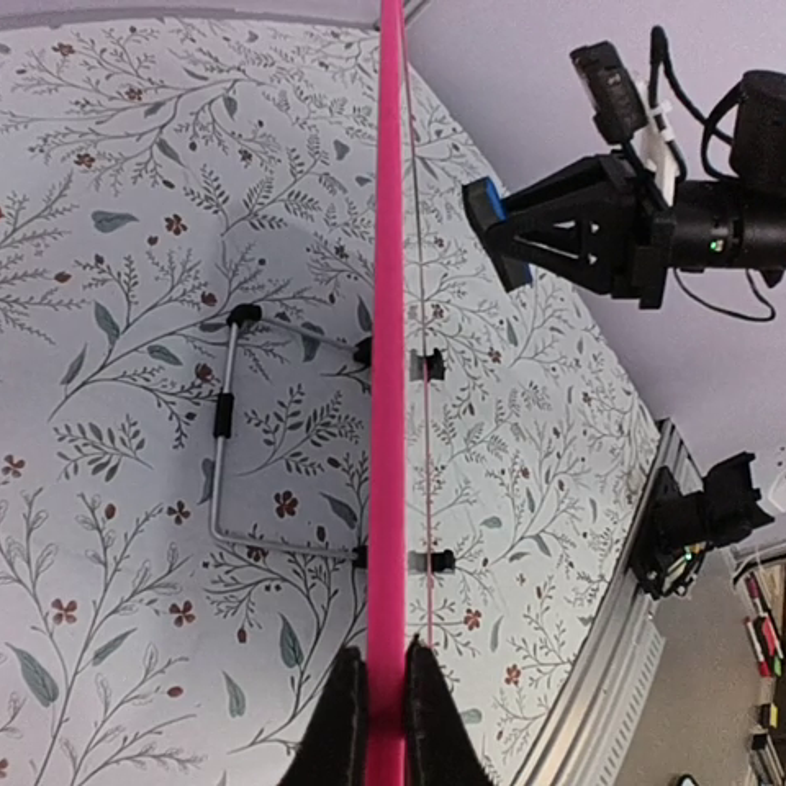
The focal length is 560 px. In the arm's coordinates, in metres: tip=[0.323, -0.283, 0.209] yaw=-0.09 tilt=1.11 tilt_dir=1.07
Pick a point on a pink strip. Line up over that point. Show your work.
Pink strip: pixel (385, 639)
Where the gripper would land: (125, 652)
Offset right in the image ≈ -0.007 m, after correcting for the viewing angle (in raw pixels, the point is right of the landing spot)
Offset up in the image ≈ 0.004 m
Image right, in the arm's axes = (cos(yaw), sin(yaw)) = (cos(-0.09), sin(-0.09)) = (0.996, -0.090)
Image up, in the arm's axes = (-sin(yaw), cos(yaw)) = (0.090, 0.996)
Move = offset right × image right + offset up × image up = -0.007 × (0.996, -0.090) + 0.004 × (0.090, 0.996) = (-0.007, 0.005) m
Target = tip + move = (0.323, -0.283) + (-0.007, 0.005) = (0.316, -0.278) m
Distance to move = √((-0.007)² + 0.005²) = 0.009 m
Lined up before the move (within 0.02 m)? 0.009 < 0.02, so yes
